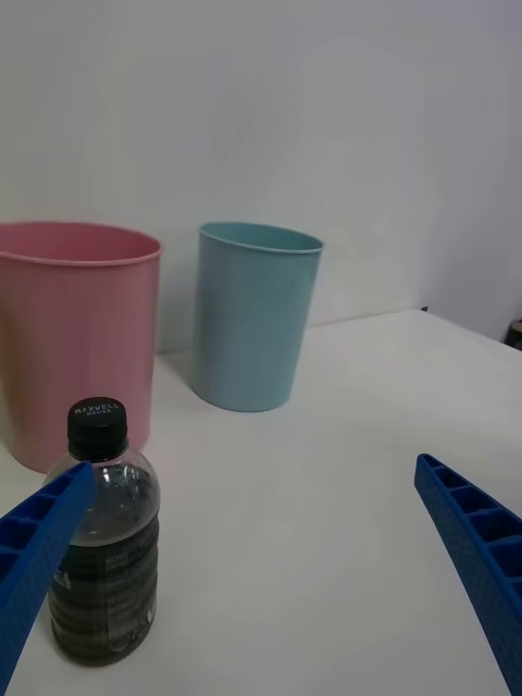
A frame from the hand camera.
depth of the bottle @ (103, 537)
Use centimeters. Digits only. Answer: 22.8
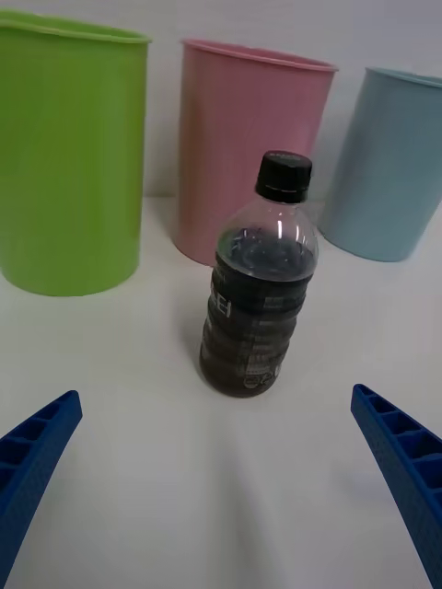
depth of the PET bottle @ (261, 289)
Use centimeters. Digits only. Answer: 22.6
